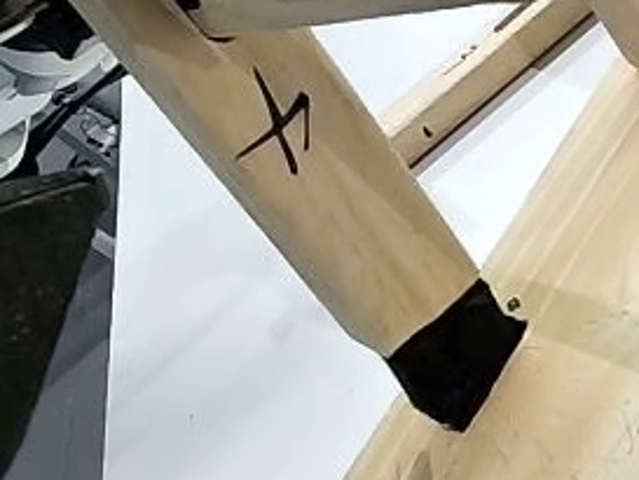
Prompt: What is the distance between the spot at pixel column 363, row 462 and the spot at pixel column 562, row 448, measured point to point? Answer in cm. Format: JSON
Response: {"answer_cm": 7.1}

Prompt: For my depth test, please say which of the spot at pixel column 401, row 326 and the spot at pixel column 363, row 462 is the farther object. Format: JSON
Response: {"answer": "spot at pixel column 363, row 462"}

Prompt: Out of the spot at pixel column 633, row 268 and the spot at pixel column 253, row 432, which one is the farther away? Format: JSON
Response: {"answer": "spot at pixel column 253, row 432"}

